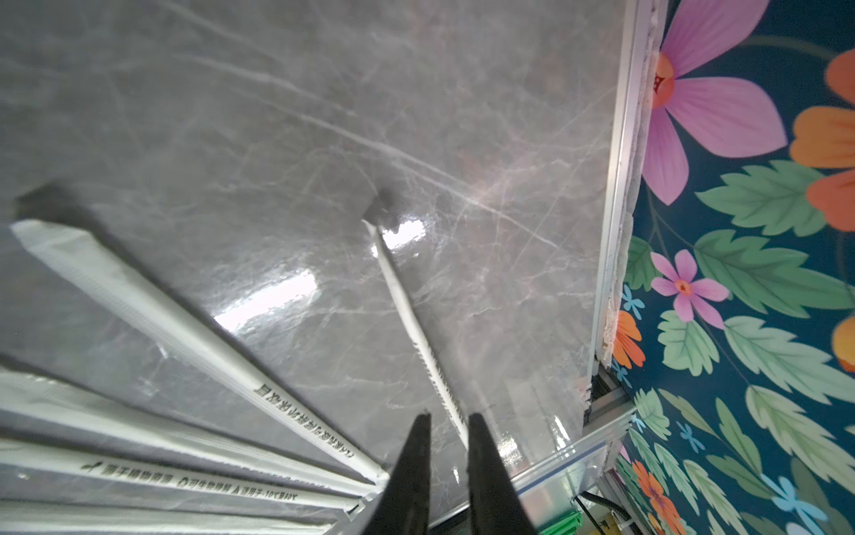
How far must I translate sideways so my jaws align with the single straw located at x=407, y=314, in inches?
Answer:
Left 0.6 in.
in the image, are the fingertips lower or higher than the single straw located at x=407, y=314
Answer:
Lower.
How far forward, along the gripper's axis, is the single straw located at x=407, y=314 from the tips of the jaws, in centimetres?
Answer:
5.0 cm.
